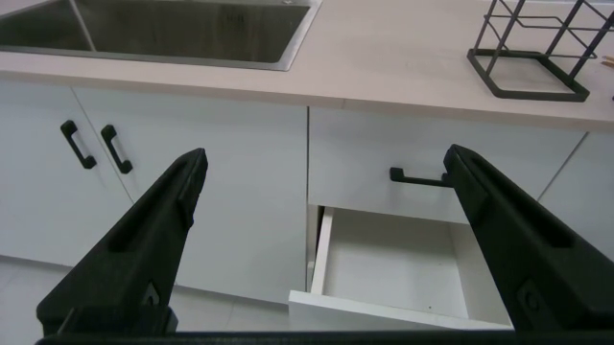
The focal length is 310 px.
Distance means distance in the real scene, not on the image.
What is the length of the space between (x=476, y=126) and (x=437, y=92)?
70mm

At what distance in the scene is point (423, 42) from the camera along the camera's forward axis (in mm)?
583

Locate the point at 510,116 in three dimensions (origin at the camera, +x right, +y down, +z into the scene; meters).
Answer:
(0.260, -0.076, 0.392)

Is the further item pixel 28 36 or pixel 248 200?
pixel 28 36

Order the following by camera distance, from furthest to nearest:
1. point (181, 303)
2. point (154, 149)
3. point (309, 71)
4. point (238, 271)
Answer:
1. point (181, 303)
2. point (238, 271)
3. point (154, 149)
4. point (309, 71)

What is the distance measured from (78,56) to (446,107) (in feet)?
1.90

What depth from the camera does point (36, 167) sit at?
64.4 centimetres

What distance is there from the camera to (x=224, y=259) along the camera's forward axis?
2.461 ft

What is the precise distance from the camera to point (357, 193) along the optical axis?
0.54 m

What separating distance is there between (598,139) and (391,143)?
26.4cm

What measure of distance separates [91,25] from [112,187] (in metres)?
0.54

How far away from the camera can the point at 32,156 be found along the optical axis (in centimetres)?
62.6

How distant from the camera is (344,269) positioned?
0.67 m

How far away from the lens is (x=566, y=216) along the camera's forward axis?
19.95 inches

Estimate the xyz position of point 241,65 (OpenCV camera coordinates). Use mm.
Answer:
(-99, -172, 487)

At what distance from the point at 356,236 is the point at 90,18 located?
0.92m

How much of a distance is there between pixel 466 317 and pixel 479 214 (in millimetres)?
611

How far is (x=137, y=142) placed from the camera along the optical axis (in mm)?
546

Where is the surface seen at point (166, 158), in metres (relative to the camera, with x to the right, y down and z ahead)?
(-0.247, -0.032, 0.559)

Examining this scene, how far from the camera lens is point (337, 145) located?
0.48m

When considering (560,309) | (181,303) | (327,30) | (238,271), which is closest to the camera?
(560,309)

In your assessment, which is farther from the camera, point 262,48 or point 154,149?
point 262,48

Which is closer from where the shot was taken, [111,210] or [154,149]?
[154,149]
